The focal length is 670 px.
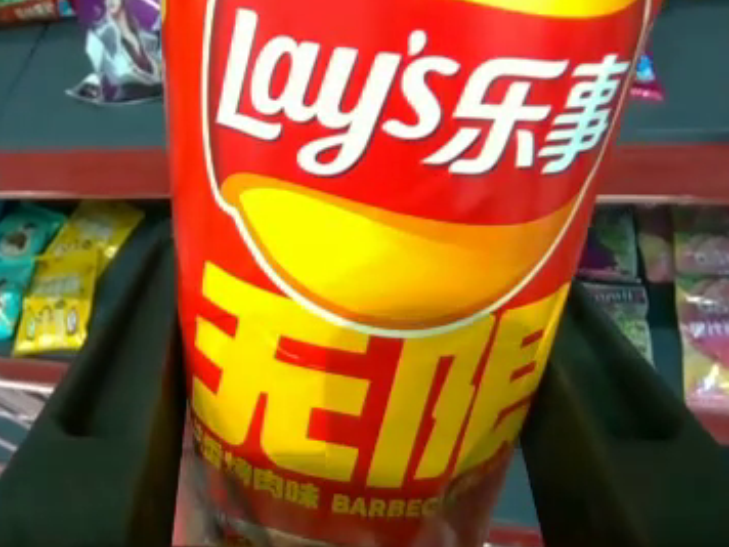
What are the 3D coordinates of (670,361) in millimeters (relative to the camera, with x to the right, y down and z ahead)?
(350, 101, 803)

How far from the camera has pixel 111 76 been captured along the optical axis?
506mm

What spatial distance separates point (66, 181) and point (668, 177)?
0.454 metres

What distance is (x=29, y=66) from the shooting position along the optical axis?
583 mm

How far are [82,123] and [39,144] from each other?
0.039 m

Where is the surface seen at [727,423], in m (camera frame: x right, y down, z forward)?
(0.397, 0.164, 0.776)

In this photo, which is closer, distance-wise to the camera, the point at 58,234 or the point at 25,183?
the point at 25,183

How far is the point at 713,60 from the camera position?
0.473 metres

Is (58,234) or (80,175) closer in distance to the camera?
(80,175)

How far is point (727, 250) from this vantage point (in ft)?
2.809

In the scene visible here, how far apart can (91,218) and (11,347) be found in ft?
0.736

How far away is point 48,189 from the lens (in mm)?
540

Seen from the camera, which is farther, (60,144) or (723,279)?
(723,279)

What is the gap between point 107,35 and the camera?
1.606 feet

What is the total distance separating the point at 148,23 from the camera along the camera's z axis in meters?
0.477

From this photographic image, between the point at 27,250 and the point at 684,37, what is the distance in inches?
34.48

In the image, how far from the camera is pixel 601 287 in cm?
85.5
